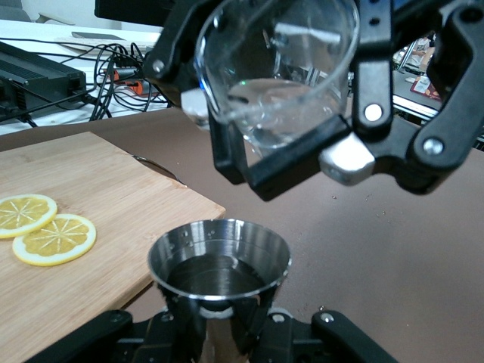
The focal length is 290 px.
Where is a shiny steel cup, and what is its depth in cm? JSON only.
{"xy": [219, 270], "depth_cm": 11.5}
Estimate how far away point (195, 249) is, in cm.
11.5
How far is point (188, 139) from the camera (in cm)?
51.4
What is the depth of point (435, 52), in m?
0.127
